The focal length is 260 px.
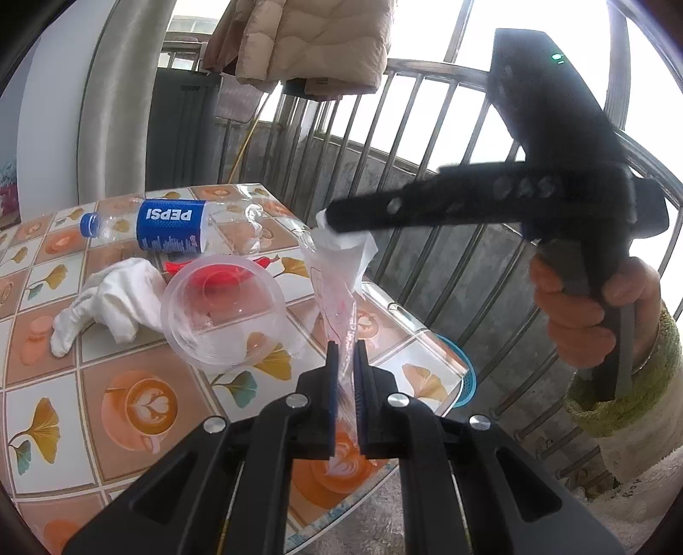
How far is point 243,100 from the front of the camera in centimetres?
104.2

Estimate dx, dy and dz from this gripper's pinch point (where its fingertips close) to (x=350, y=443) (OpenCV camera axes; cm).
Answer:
(0.6, 6.8, 2.1)

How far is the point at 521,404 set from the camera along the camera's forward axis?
0.778m

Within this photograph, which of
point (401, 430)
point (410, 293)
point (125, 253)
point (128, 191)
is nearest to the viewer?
point (401, 430)

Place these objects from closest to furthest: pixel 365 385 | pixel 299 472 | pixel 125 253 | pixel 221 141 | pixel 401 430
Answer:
pixel 401 430 → pixel 365 385 → pixel 299 472 → pixel 125 253 → pixel 221 141

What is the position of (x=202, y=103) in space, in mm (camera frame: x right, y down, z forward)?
(-502, -665, 679)

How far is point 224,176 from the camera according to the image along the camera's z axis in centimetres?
146.1

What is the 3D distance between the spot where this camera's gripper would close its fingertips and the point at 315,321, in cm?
11.4

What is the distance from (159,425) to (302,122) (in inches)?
63.55

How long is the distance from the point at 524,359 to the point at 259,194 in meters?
1.023

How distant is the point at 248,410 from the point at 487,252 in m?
0.928

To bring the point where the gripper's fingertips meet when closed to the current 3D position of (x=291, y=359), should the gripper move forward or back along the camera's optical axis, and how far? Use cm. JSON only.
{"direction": "forward", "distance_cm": 6.8}

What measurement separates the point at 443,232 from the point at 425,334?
703 mm

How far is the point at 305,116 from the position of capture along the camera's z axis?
4.285ft

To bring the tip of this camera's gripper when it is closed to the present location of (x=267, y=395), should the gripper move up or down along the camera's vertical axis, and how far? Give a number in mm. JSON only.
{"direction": "down", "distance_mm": 40}

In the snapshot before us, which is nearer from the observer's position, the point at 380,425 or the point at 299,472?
the point at 380,425

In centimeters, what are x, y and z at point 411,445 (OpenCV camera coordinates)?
(1.8, 4.2, 5.8)

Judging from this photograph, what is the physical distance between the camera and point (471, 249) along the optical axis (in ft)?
2.549

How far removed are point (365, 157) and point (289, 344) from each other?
103.7 cm

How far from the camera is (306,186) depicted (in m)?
1.407

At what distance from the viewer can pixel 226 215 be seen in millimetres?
379

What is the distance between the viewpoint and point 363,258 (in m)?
0.126

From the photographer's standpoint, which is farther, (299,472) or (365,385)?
(299,472)

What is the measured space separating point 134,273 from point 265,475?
0.206 metres

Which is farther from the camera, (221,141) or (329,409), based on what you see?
(221,141)

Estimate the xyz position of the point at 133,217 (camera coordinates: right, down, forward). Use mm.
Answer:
(-327, -110, 306)

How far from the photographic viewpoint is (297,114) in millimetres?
1346
